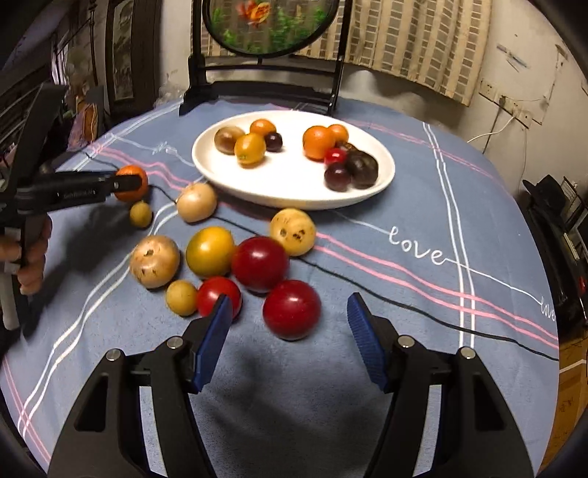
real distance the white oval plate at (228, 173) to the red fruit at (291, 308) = 18.9 centimeters.
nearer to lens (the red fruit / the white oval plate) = The red fruit.
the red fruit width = 3.8 centimeters.
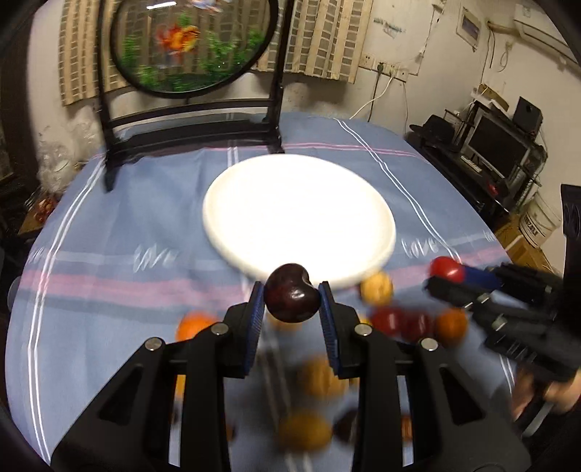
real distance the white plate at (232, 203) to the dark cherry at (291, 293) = 22.2 centimeters.
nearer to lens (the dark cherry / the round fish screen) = The dark cherry.
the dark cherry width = 2.6 centimeters.
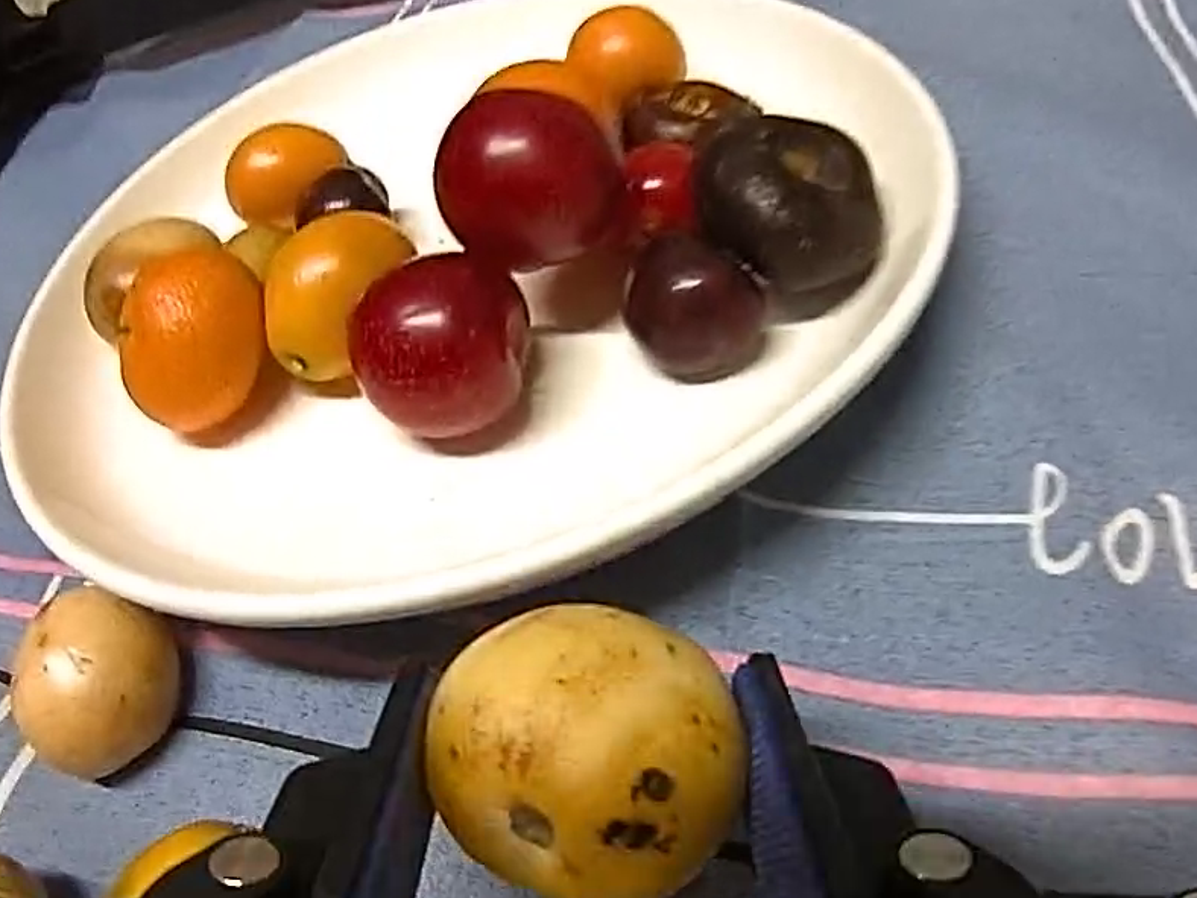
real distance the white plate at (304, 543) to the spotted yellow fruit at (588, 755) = 11.9 centimeters.
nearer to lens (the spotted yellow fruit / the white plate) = The spotted yellow fruit.
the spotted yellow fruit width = 3.9 centimeters.
